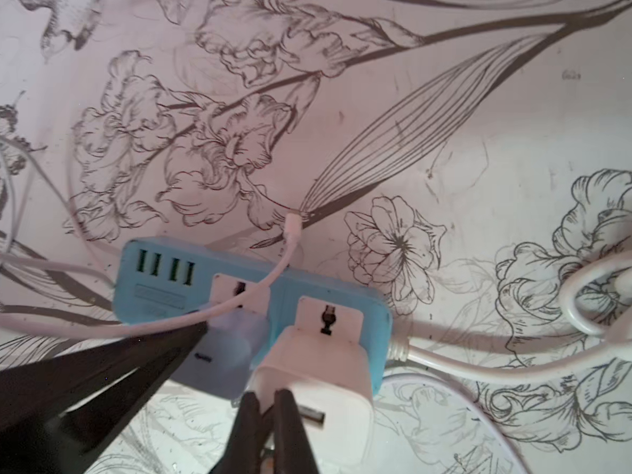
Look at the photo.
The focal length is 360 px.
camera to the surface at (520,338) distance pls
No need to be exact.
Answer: 216 millimeters, roughly.
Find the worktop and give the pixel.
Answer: (484,117)
